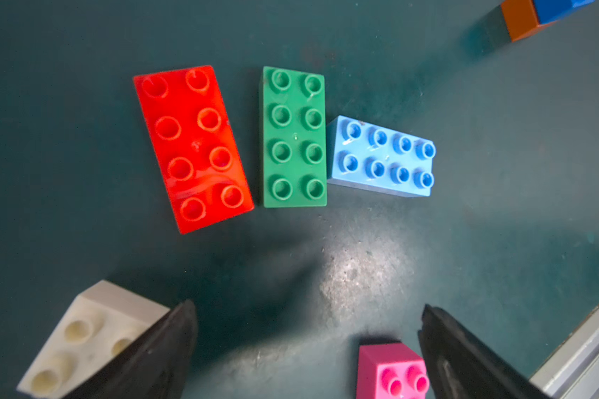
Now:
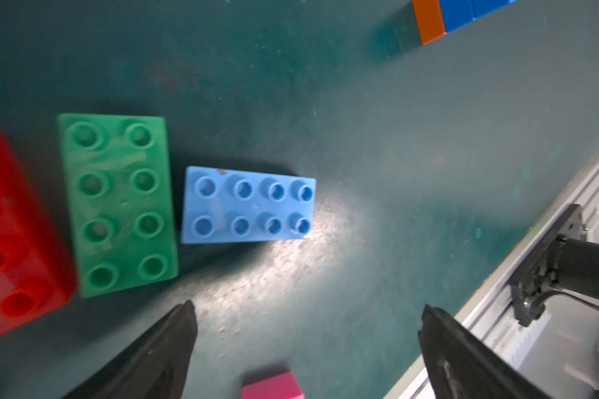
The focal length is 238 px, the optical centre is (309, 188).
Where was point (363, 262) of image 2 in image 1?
[468, 241]
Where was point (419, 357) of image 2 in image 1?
[537, 373]
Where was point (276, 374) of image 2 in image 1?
[390, 342]
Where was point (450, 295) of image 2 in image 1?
[566, 303]
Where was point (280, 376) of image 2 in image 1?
[394, 344]
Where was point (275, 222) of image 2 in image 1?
[405, 171]
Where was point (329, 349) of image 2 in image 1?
hidden
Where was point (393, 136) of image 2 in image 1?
[490, 121]
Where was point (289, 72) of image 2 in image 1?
[401, 59]
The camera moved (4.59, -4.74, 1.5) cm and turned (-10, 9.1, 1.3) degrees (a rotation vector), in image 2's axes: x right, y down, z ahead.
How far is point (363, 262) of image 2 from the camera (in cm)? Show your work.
Match in image 1: (468, 241)
Lens distortion: small
Without the rotation = (468, 241) rotated by (10, -9.1, -1.3) degrees = (416, 193)
Shift in y = 193 - 262 = -69 px
Pixels from centre = 193 - 188 = 5 px
Depth = (focal length * move down - pixels from centre * move ahead) / shift = (238 * (-4.74) - 5 * 1.5) / (-69) = (-1128.12 - 7.5) / (-69) = -1135.62 / (-69) = 16.5 cm
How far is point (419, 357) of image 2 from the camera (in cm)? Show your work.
Match in image 1: (537, 373)
Lens distortion: small, but non-square pixels can throw off triangulation
Depth by eye ~ 20.9 cm
